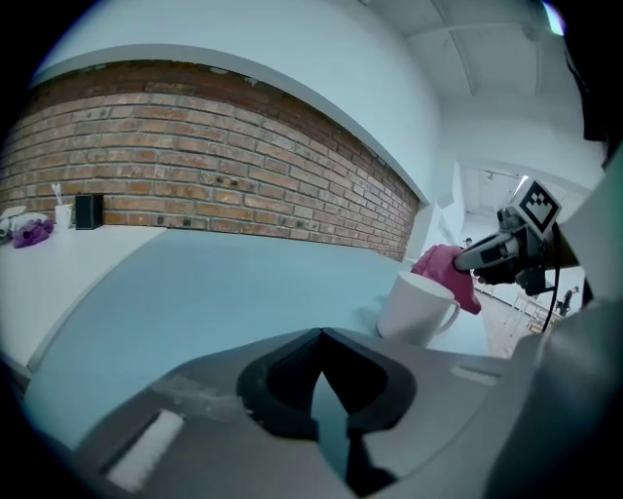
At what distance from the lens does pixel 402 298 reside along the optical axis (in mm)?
158

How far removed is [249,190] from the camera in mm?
551

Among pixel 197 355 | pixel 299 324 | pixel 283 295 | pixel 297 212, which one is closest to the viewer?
pixel 197 355

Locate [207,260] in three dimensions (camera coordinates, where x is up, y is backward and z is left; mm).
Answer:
(-16, -285, 236)

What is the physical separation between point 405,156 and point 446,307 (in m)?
1.152

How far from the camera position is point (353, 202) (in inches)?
34.78

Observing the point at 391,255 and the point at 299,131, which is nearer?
the point at 299,131

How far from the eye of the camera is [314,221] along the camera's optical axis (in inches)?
30.47

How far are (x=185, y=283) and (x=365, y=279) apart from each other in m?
0.422

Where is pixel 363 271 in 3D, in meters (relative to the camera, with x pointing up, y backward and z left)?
(-0.061, -0.484, -0.170)

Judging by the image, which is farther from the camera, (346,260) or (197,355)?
(346,260)

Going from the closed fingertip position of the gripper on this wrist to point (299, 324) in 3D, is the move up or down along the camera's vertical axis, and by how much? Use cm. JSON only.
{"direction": "down", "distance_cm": 4.0}

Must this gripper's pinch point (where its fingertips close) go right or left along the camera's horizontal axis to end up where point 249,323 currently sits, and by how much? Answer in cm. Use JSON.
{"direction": "left", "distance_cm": 8.7}

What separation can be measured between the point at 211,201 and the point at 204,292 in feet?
1.514

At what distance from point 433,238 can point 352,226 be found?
1.305m

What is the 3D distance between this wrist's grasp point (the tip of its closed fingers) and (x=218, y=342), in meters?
0.113

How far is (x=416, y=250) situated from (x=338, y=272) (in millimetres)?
1484

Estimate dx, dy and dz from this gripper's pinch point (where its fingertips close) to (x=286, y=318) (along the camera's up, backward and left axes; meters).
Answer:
(-0.035, -0.079, 0.045)

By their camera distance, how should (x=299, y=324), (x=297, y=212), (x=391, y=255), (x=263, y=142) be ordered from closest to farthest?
(x=299, y=324), (x=263, y=142), (x=297, y=212), (x=391, y=255)

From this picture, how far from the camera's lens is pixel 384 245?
122.9cm

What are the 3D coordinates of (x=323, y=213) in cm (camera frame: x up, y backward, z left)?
(21.9, -78.9, -5.4)

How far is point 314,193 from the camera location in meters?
0.720

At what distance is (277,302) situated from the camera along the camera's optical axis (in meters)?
0.217

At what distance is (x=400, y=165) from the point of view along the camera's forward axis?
83.3 cm

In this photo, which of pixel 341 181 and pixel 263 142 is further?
pixel 341 181

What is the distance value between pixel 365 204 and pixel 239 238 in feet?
2.662

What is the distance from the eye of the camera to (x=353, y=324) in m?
0.205
